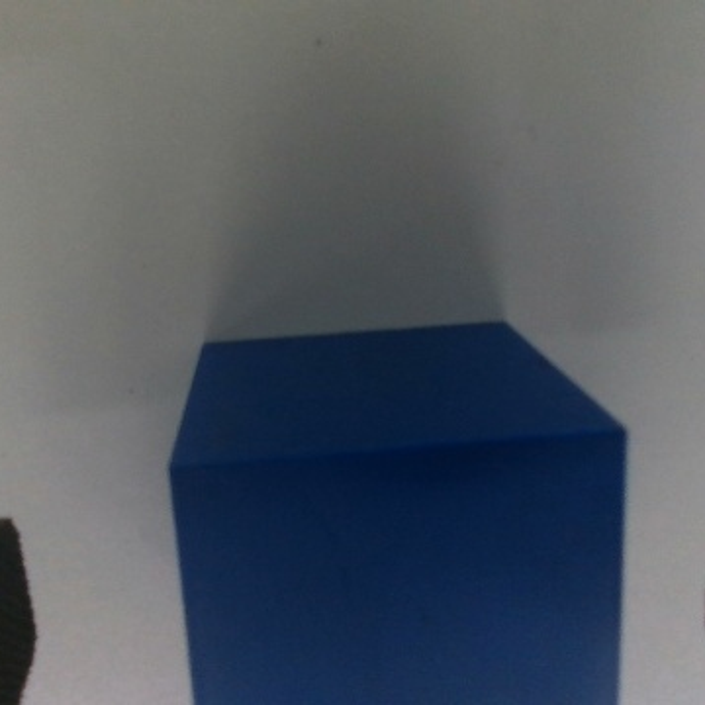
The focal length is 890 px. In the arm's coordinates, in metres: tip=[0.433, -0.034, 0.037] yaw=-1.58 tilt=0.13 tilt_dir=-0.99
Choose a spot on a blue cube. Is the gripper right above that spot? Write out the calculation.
Blue cube: at (394, 514)
Spot straight below the gripper: (360, 584)
Offset right in the image ≈ 0.004 m
Offset up in the image ≈ 0.013 m
Image right, in the arm's axes = (cos(yaw), sin(yaw)) = (cos(-1.58), sin(-1.58)) = (-0.009, -1.000)
Image up, in the arm's axes = (-sin(yaw), cos(yaw)) = (1.000, -0.009)
Move = offset right · image right + offset up · image up = 0.004 · (-0.009, -1.000) + 0.013 · (1.000, -0.009) = (0.013, -0.004) m
Goal = tip + move = (0.433, -0.034) + (0.013, -0.004) = (0.446, -0.038) m
Length of the move = √(0.013² + (-0.004)²) = 0.014 m
Lined up (within 0.02 m)? 0.014 < 0.02, so yes
